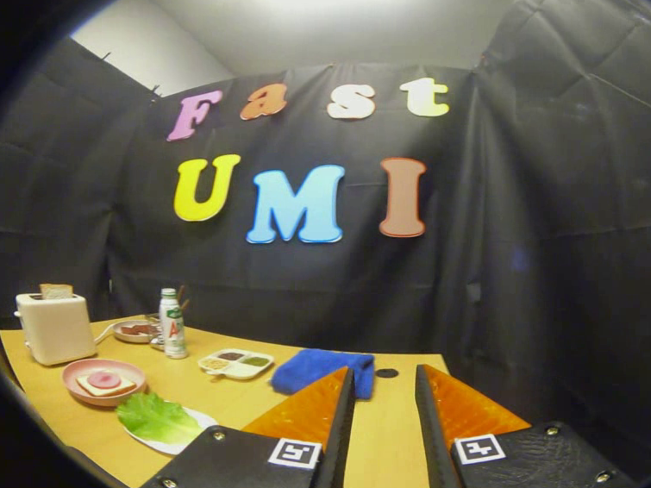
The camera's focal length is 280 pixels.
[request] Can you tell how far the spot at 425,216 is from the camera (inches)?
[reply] 26
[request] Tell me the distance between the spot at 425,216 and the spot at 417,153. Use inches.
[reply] 7
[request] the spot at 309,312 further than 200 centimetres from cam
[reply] Nope
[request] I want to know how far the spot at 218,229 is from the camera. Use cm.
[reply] 80
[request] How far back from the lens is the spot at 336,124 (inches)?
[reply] 29
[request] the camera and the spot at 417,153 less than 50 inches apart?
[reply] Yep
